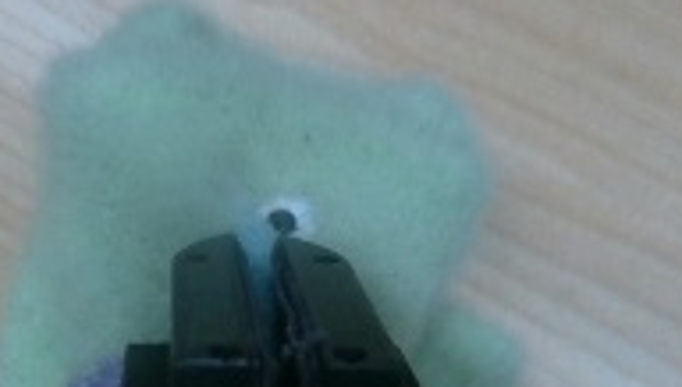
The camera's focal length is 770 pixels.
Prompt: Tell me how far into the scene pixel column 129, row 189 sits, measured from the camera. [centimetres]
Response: 15.0 centimetres

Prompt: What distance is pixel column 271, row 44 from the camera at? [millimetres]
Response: 177 millimetres

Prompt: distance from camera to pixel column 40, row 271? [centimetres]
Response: 14.6 centimetres

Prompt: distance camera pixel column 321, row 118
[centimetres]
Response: 16.3 centimetres

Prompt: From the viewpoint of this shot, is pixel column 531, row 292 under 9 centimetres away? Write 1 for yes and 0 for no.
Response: 0

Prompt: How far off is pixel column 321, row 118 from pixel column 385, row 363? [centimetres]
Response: 9.2 centimetres

